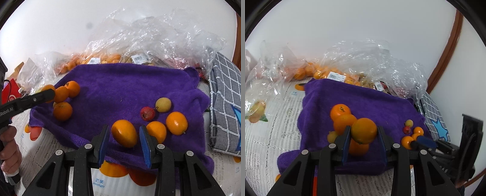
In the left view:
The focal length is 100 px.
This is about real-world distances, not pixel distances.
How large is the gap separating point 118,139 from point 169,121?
75 mm

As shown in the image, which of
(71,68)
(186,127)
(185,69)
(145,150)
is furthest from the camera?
(71,68)

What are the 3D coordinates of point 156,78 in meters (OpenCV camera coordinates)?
(0.087, -0.047, 0.226)

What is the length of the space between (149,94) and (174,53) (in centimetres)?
15.7

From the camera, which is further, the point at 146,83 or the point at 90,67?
the point at 90,67

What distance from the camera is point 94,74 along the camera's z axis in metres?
0.283

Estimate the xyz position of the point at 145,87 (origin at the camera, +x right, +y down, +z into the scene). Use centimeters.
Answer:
(5.6, -2.5, 22.0)

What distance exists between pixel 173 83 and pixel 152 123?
128 millimetres

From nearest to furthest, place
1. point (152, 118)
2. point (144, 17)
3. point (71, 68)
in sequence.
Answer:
1. point (152, 118)
2. point (144, 17)
3. point (71, 68)

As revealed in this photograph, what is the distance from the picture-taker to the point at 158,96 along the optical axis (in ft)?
0.631

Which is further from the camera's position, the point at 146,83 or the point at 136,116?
the point at 146,83

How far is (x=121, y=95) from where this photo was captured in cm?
21.0

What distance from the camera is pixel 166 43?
246 millimetres

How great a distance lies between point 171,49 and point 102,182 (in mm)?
342

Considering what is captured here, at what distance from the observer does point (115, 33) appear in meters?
0.312

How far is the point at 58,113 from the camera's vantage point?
6.37 inches

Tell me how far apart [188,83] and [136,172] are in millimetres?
192

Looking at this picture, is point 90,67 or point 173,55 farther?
point 90,67

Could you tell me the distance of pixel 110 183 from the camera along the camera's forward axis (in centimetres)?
9.6

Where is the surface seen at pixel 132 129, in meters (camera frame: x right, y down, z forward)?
(0.015, 0.039, 0.120)

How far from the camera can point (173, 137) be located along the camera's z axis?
0.125m

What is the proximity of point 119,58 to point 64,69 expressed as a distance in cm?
23.0

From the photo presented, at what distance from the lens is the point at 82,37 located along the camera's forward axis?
1.217 feet
